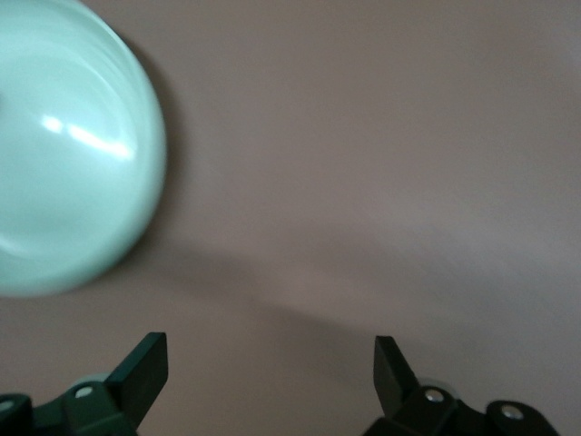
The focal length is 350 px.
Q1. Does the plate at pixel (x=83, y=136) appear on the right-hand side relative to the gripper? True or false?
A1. False.

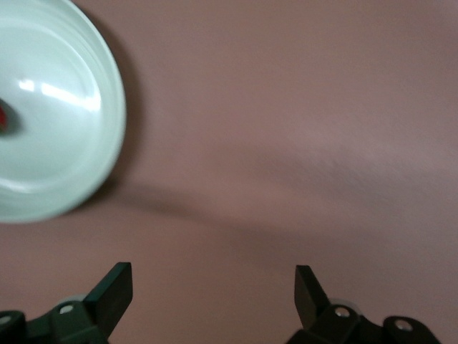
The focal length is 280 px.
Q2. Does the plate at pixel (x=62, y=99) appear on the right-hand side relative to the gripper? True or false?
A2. False.

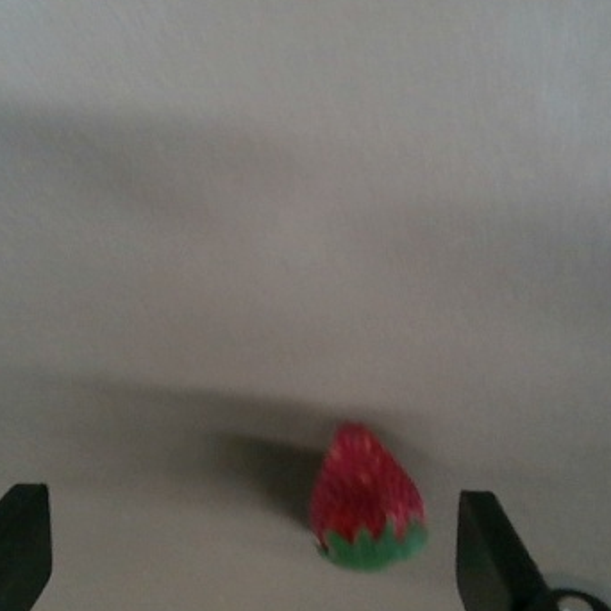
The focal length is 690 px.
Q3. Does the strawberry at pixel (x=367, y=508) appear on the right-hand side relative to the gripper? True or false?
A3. True.

